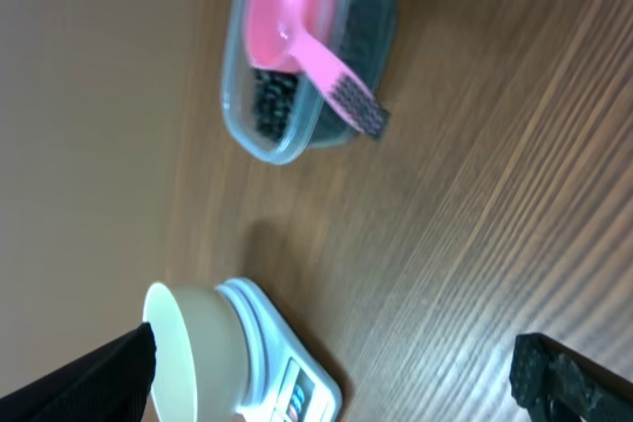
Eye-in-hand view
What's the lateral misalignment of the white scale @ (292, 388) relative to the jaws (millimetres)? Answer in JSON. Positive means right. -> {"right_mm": -46}
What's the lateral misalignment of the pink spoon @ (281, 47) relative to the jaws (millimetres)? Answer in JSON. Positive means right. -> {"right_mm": -37}
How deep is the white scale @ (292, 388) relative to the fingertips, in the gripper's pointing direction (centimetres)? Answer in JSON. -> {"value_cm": 18.3}
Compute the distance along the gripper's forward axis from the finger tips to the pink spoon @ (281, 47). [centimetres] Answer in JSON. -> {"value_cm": 18.6}
